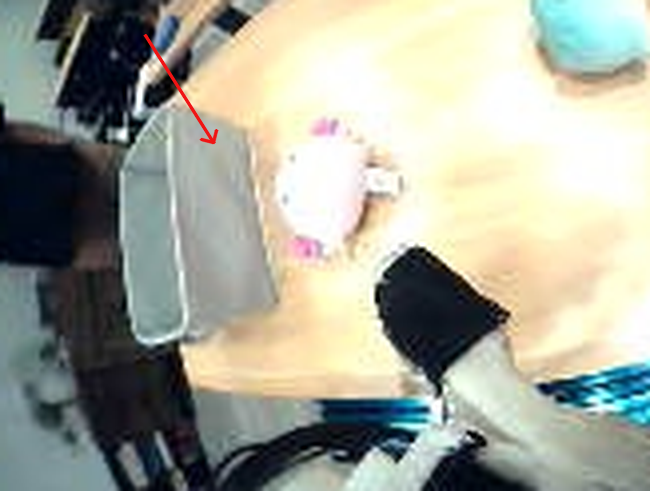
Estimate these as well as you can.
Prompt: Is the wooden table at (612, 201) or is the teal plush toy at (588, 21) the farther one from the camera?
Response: the wooden table

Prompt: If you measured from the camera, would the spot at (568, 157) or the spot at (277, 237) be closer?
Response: the spot at (568, 157)

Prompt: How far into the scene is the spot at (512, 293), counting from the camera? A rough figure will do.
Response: 28 cm

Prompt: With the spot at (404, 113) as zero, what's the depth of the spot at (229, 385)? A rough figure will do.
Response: 23 cm

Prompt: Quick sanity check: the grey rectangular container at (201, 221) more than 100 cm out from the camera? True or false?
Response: false

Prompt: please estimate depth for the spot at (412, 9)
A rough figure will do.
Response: 34 cm

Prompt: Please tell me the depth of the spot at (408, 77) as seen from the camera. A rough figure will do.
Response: 35 cm

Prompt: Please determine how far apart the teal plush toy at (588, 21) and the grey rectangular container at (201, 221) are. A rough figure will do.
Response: 50 cm

